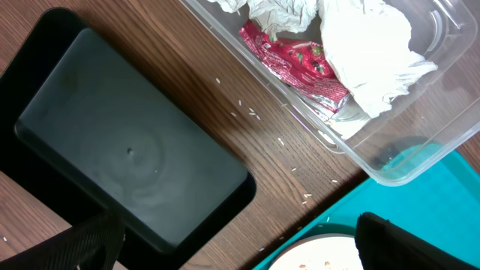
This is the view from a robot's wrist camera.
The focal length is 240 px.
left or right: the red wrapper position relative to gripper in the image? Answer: Right.
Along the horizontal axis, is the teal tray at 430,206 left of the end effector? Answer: No.
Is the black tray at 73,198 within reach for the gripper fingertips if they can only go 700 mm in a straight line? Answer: Yes.
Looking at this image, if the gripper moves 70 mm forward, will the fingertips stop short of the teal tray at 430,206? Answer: Yes.
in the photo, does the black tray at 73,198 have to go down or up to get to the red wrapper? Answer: Up.
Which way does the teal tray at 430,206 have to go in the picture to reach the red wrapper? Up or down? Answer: Up.
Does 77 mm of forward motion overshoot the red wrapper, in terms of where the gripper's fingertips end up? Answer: No.
